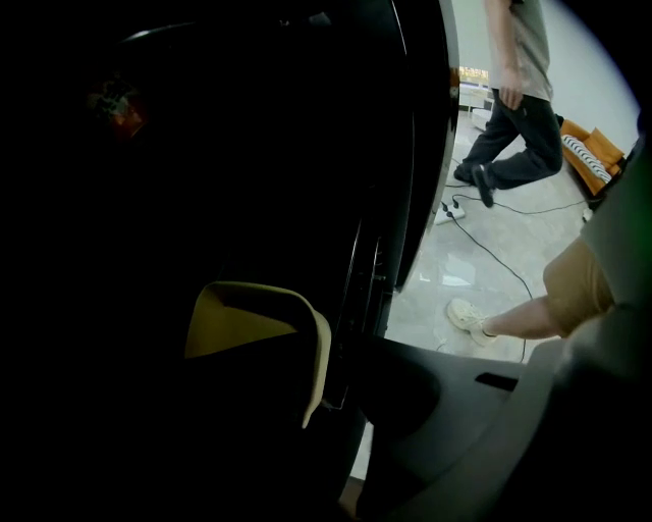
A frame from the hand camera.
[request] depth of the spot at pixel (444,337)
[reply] 0.719 m
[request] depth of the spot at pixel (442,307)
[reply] 0.813 m
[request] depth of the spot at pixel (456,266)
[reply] 0.907 m
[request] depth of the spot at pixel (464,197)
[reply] 1.165 m
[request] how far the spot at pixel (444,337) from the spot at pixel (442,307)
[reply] 0.191 m
